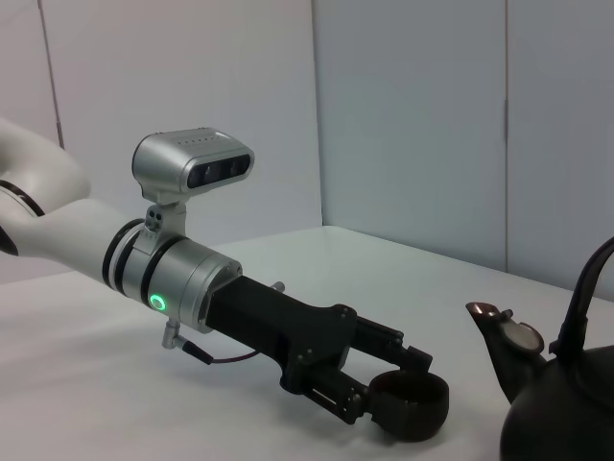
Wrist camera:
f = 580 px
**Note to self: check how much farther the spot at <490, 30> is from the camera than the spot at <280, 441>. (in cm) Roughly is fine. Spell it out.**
twenty-nine centimetres

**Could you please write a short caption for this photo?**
A robot arm reaches its gripper toward a small dark cup on a white surface.

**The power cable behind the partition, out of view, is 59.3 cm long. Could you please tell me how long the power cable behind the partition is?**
The power cable behind the partition is 59.3 cm long.

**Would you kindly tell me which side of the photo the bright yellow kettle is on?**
The kettle-like vessel is on the right side, but it is black rather than bright yellow.

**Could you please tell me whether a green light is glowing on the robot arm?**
Yes, there is.

